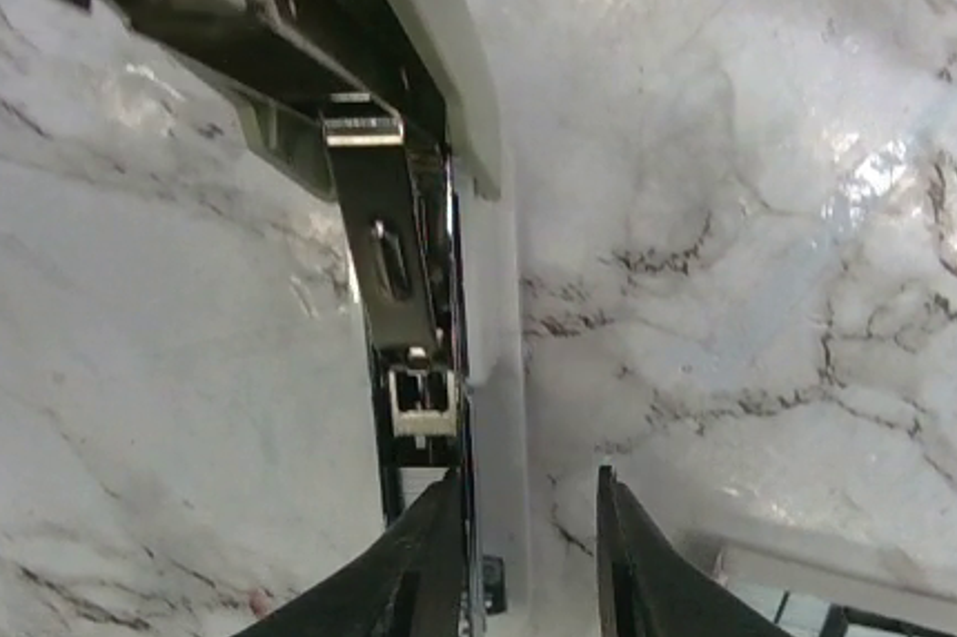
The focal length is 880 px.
Question: How far ahead of your fingertips is the stapler near x=403, y=228, counting only the way the gripper faces in millimetres?
Answer: Roughly 15 mm ahead of the tips.

Question: How far does the small white box near x=826, y=615 sit from the gripper fingertips in millimetres?
Answer: Around 67 mm, I'd say.

Question: For this frame, decide whether the end effector is aligned with the stapler near x=403, y=228 to within 31 mm.
Answer: no

